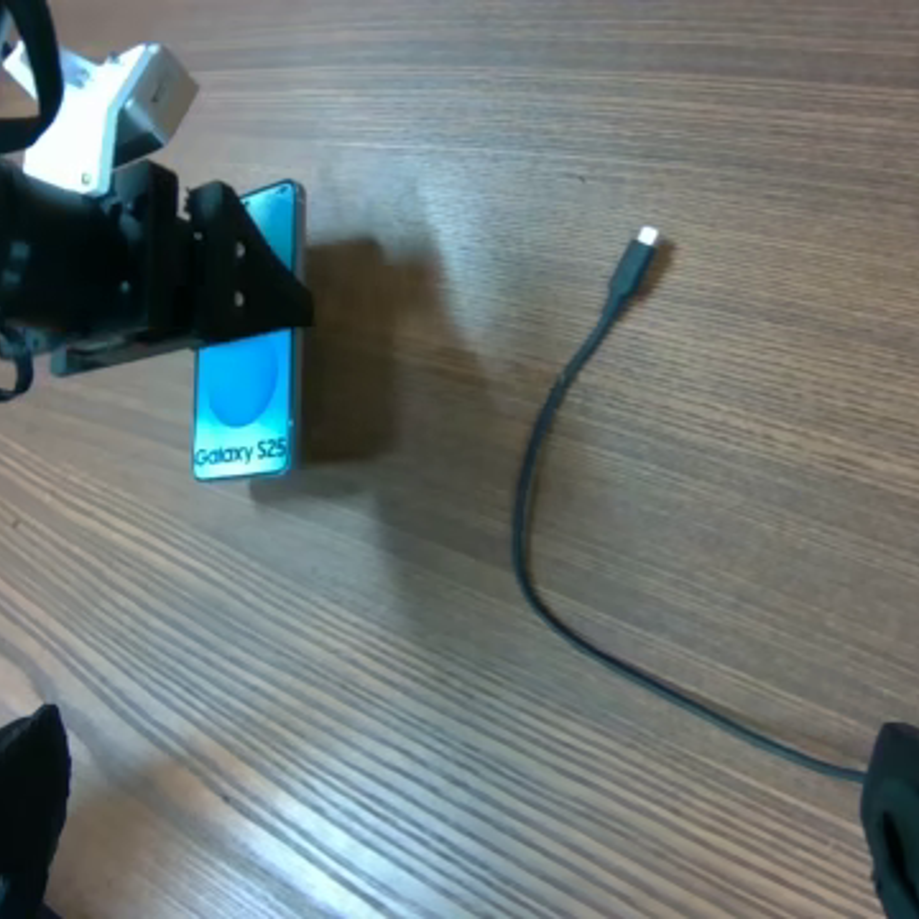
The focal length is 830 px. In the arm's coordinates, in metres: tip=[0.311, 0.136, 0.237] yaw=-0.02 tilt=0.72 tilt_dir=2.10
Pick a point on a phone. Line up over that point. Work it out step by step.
Phone: pixel (246, 442)
Where the gripper would land: (740, 651)
Gap right in the picture ≈ -0.214 m
Gap up in the picture ≈ 0.092 m
Picture right, in the arm's axes = (cos(yaw), sin(yaw)) = (cos(-0.02), sin(-0.02)) = (1.000, -0.020)
Picture up, in the arm's axes = (-sin(yaw), cos(yaw)) = (0.020, 1.000)
Move = gap right × picture right + gap up × picture up = -0.214 × (1.000, -0.020) + 0.092 × (0.020, 1.000) = (-0.212, 0.096) m
Goal = tip + move = (0.311, 0.136) + (-0.212, 0.096) = (0.099, 0.232) m
Length of the move = √((-0.212)² + 0.096²) = 0.233 m
Lined up before moving (within 0.02 m)? 0.233 ≥ 0.02, so no
